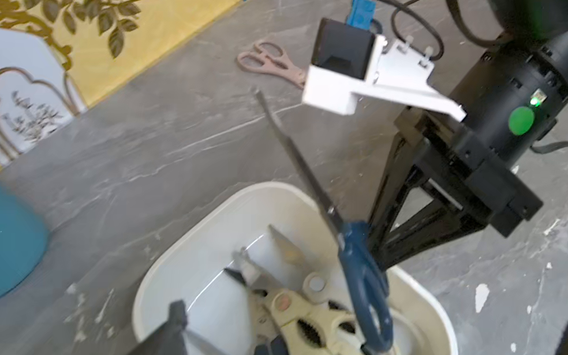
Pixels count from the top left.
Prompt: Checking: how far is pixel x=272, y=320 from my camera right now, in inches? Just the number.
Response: 14.4

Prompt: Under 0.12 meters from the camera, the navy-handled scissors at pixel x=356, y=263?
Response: No

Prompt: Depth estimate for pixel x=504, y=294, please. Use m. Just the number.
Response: 0.347

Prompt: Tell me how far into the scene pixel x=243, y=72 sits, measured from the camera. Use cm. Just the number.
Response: 62.2

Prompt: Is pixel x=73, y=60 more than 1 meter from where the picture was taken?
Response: No

